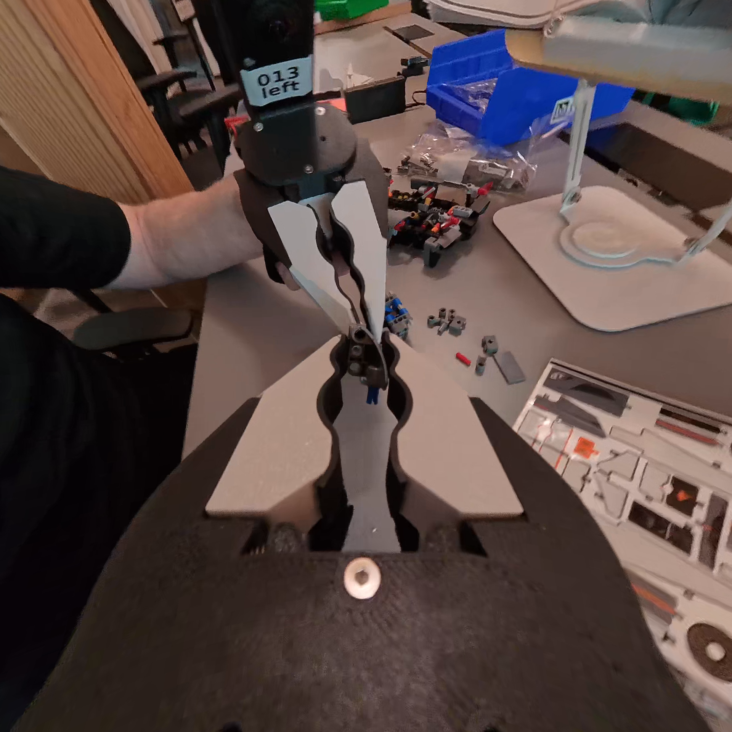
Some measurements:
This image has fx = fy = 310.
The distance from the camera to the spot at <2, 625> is 23 centimeters.
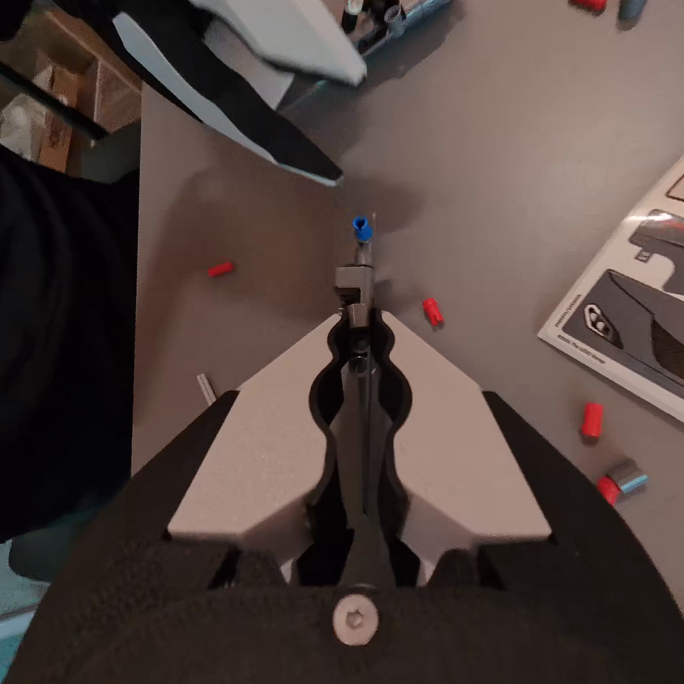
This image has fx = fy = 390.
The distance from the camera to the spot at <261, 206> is 22 centimeters.
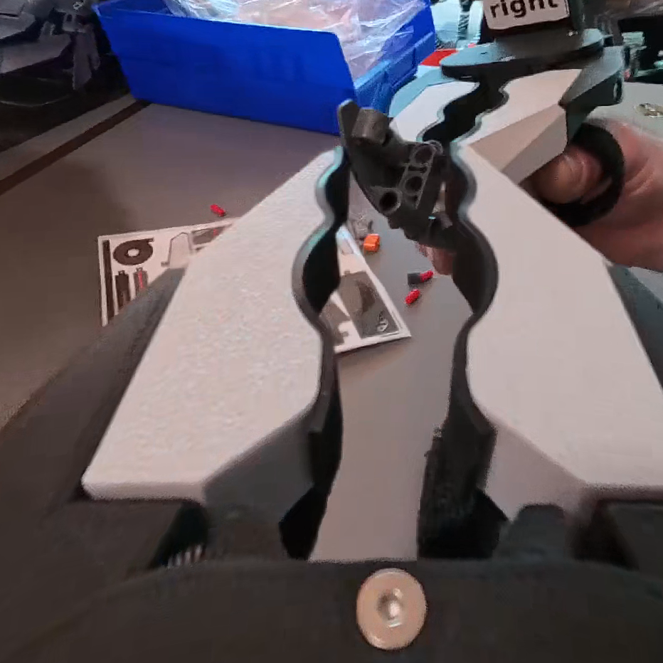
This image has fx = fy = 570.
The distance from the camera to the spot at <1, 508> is 7 centimeters.
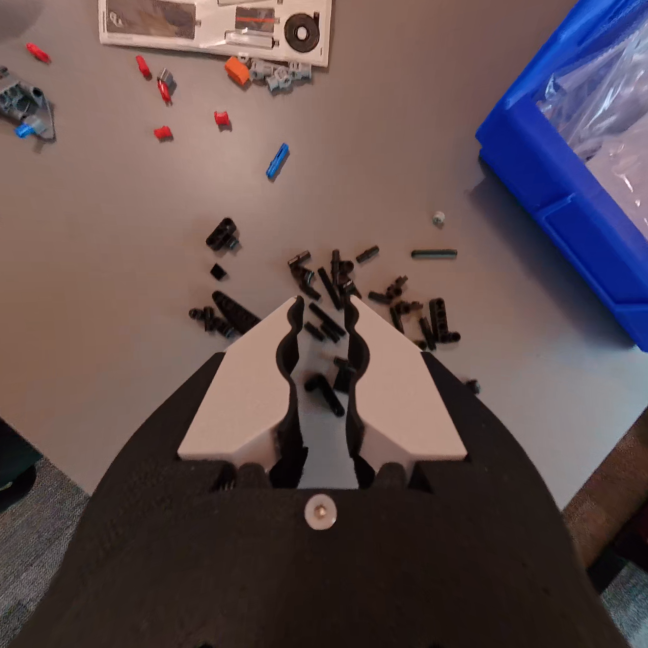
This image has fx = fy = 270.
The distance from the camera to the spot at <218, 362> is 9 centimeters.
